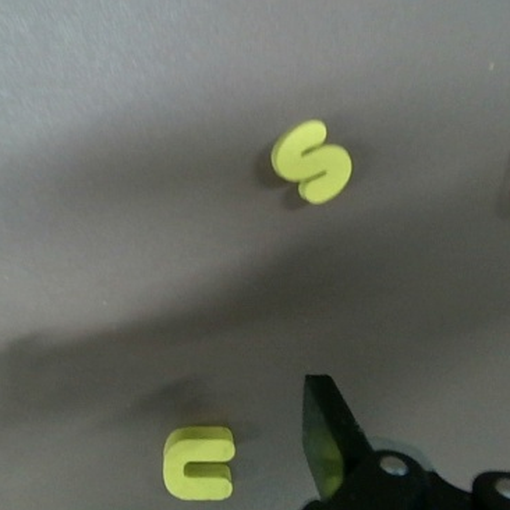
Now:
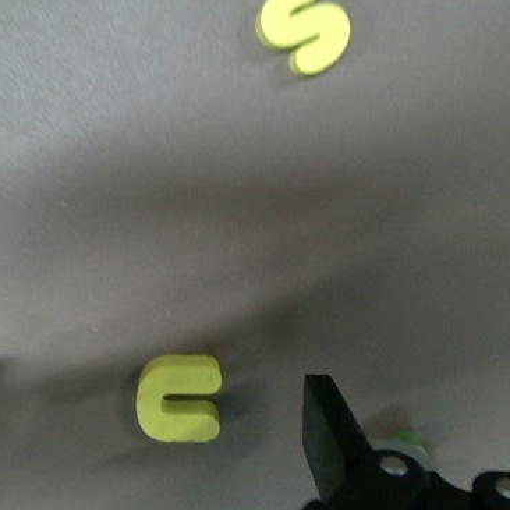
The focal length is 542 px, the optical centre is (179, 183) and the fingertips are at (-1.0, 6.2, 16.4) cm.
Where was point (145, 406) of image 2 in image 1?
[171, 470]
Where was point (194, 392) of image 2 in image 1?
[212, 460]
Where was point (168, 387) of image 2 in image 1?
[190, 456]
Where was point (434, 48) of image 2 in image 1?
[421, 178]
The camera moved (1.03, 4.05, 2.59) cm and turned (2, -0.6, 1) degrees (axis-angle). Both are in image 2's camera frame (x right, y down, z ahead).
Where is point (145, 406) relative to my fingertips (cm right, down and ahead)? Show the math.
Same point in image 1: (171, 470)
Lens distortion: small
Without the rotation = (171, 470) rotated by (-2, 0.6, -1) degrees = (182, 495)
Disparity in y = 495 − 406 = 89 px
Pixels from centre = 495 − 183 = 312 px
Depth = (focal length × move down − pixels from centre × move ahead) / disparity = (542 × 4.05 − 312 × 2.59) / 89 = (2195.1 − 808.08) / 89 = 1387.02 / 89 = 15.6 cm
Right of the camera = (x − centre x) × depth / focal length = (145 − 179) × 15.6 / 542 = -1.0 cm
Down from the camera = (y − centre y) × depth / focal length = (406 − 183) × 15.6 / 542 = 6.4 cm
Offset = (right, down, depth) − fingertips = (-1.0, 6.4, 15.6) − (-1.0, 6.2, 16.4) = (0.0, 0.2, -0.8) cm
Would the fingertips close on that exact spot? yes
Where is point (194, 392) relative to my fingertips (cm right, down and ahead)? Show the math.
Same point in image 1: (212, 460)
Lens distortion: small
Without the rotation = (212, 460) rotated by (-2, 0.6, -1) degrees = (223, 484)
Disparity in y = 484 − 392 = 92 px
Pixels from centre = 484 − 183 = 301 px
Depth = (focal length × move down − pixels from centre × move ahead) / disparity = (542 × 4.05 − 301 × 2.59) / 92 = (2195.1 − 779.59) / 92 = 1415.51 / 92 = 15.4 cm
Right of the camera = (x − centre x) × depth / focal length = (194 − 179) × 15.4 / 542 = 0.4 cm
Down from the camera = (y − centre y) × depth / focal length = (392 − 183) × 15.4 / 542 = 5.9 cm
Offset = (right, down, depth) − fingertips = (0.4, 5.9, 15.4) − (-1.0, 6.2, 16.4) = (1.4, -0.3, -1.0) cm
Would the fingertips close on that exact spot? yes
